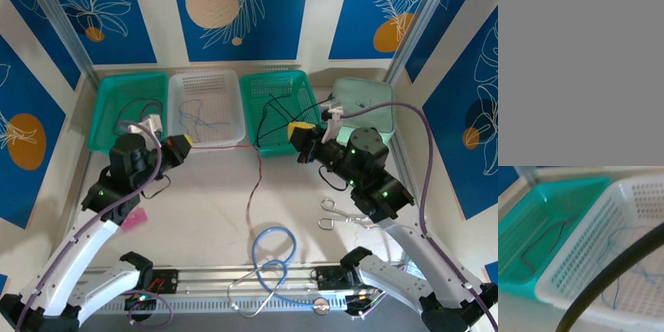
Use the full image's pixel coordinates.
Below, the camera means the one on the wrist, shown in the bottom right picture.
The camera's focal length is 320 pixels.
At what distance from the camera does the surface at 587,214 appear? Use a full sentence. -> The camera sees the surface at 587,214 at a depth of 25.8 inches.
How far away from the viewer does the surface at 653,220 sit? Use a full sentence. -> From the viewpoint of this photo, the surface at 653,220 is 28.0 inches away.
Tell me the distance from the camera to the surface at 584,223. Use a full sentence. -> From the viewpoint of this photo, the surface at 584,223 is 25.2 inches away.
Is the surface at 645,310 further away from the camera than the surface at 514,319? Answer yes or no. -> No
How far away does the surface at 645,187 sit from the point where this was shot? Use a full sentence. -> The surface at 645,187 has a depth from the camera of 27.0 inches.
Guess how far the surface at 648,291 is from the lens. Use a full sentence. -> The distance between the lens and the surface at 648,291 is 22.6 inches.
